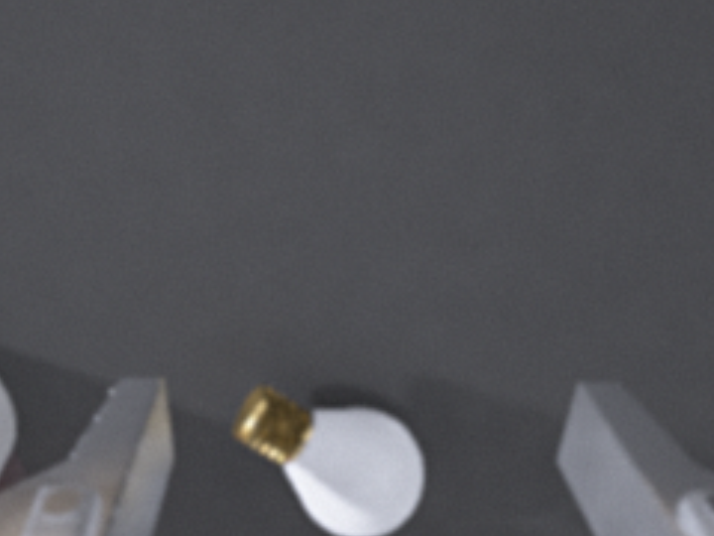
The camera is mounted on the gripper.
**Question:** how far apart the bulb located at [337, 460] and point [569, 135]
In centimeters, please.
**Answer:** Approximately 6.9 centimeters.

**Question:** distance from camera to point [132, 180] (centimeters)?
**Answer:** About 10.9 centimeters.

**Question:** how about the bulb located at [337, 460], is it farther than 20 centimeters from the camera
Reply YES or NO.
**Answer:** NO

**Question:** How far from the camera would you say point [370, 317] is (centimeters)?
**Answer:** I'd say 12.2 centimeters.

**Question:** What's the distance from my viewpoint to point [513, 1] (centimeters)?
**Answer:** Somewhere near 9.5 centimeters.

